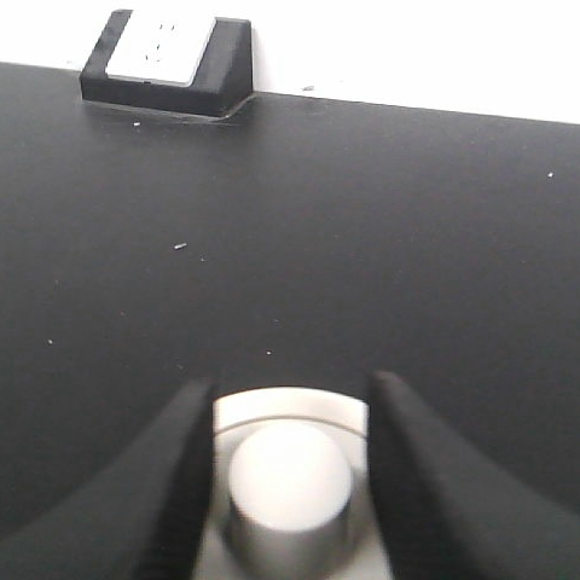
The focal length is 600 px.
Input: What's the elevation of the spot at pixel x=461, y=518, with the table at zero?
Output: 130 millimeters
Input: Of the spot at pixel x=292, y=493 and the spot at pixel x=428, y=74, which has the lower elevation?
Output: the spot at pixel x=428, y=74
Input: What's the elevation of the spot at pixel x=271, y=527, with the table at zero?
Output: 104 millimeters
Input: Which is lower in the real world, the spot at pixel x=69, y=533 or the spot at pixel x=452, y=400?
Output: the spot at pixel x=452, y=400
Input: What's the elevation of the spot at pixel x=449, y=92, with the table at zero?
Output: 17 millimeters
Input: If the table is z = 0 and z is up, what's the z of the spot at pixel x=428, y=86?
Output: 21 millimeters
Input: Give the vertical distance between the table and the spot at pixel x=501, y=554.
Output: 134 millimeters
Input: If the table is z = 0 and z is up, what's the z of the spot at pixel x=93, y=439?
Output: 0 millimeters
